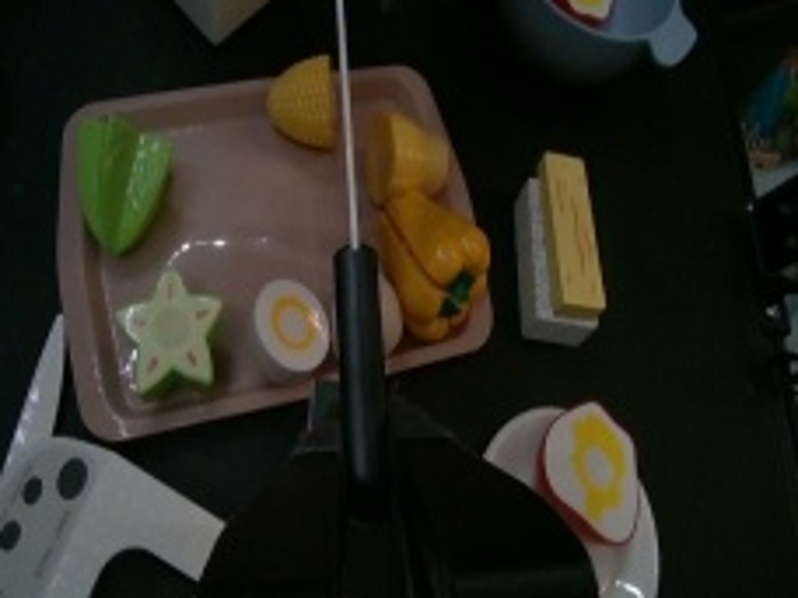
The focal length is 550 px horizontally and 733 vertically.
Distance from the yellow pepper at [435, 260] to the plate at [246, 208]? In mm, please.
100 millimetres
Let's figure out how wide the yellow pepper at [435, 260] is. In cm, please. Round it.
5 centimetres
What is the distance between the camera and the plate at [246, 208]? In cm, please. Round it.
28 centimetres
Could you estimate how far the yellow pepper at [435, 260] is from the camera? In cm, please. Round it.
24 centimetres
